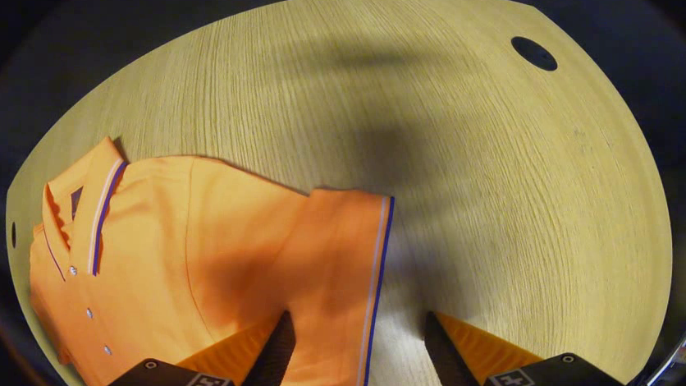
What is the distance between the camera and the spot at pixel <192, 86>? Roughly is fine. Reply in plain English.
From the viewpoint of this photo, the spot at pixel <192, 86> is 0.18 m away.
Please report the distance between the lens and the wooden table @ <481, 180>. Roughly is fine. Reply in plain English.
In camera coordinates, the wooden table @ <481, 180> has a depth of 0.15 m.
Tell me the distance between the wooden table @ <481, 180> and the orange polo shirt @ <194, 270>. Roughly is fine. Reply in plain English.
The direct distance between the wooden table @ <481, 180> and the orange polo shirt @ <194, 270> works out to 0.19 m.
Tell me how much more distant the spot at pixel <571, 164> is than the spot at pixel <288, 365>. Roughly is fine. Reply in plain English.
Seen from the camera, the spot at pixel <571, 164> lies further off than the spot at pixel <288, 365> by about 0.02 m.
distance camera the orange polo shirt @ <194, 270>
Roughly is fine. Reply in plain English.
Looking through the camera, the orange polo shirt @ <194, 270> is about 0.14 m away.
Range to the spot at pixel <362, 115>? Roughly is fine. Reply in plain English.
The range from the camera to the spot at pixel <362, 115> is 0.16 m.
